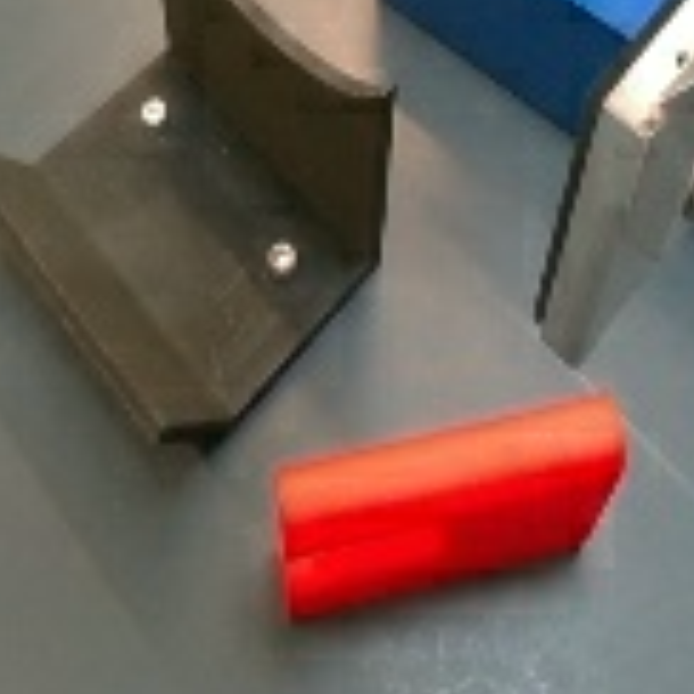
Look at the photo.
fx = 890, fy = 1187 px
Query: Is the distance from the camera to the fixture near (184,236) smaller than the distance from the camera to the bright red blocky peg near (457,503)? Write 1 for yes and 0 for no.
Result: 0
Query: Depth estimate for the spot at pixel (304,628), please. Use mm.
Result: 288 millimetres
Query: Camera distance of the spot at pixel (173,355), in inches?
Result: 12.3 inches
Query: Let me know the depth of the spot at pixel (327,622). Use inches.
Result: 11.4 inches
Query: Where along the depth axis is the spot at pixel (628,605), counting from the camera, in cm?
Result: 29.5 centimetres
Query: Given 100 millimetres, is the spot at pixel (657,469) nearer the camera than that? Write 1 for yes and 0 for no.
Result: 0
